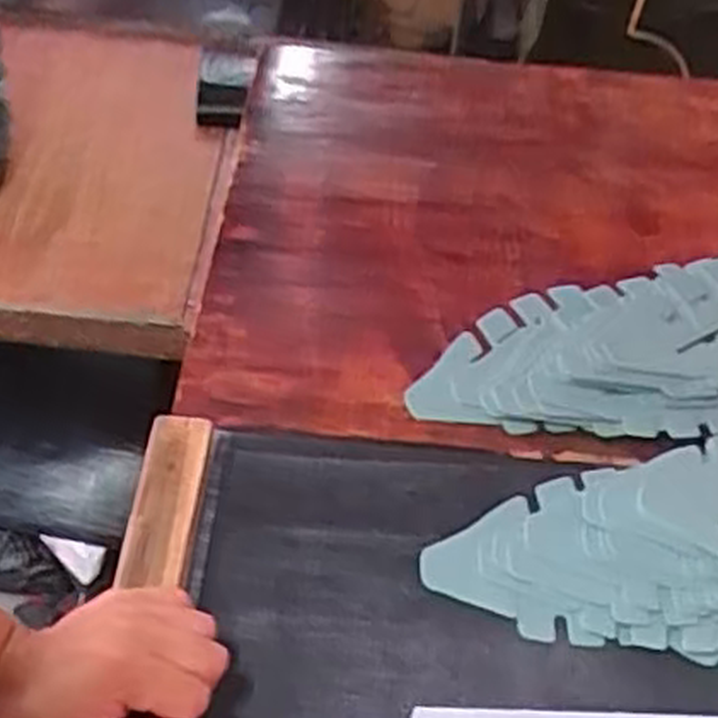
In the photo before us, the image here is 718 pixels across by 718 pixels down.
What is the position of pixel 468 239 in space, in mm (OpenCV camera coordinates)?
(77, -84, 729)

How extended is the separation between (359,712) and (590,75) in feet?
1.927

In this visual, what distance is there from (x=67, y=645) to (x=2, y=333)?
21.70 inches

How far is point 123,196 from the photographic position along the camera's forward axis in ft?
3.510

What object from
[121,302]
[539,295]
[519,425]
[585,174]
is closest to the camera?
[519,425]

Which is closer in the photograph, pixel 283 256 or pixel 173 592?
pixel 173 592

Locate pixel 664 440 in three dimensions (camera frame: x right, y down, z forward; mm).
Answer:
(178, 48, 590)

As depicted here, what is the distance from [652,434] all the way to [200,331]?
294 mm

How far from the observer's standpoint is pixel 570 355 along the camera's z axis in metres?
0.636

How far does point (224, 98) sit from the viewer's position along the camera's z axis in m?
1.168

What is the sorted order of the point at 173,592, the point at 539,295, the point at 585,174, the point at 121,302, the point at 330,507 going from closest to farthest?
the point at 173,592 < the point at 330,507 < the point at 539,295 < the point at 585,174 < the point at 121,302

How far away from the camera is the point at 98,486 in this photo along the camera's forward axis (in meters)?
1.333

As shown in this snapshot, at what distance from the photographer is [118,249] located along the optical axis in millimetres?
1030

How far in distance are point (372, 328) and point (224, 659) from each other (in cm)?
27.6

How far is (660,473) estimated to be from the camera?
56.7 centimetres

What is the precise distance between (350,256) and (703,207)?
26.3 cm

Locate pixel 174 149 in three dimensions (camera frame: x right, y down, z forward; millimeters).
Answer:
(-200, -225, 1121)

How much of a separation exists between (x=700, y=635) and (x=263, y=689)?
0.227m

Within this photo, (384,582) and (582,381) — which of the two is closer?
(384,582)

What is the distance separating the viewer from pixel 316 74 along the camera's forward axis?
884 millimetres

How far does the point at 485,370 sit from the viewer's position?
0.650m

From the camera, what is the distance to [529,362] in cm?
64.4
